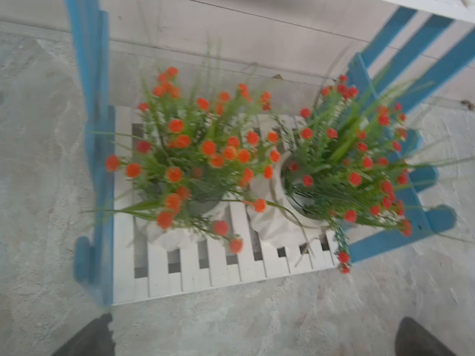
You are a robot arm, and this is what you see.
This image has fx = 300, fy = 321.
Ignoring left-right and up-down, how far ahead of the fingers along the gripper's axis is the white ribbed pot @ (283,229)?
0.189 meters
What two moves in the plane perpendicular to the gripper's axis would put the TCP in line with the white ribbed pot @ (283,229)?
0.027 meters right and 0.126 meters down
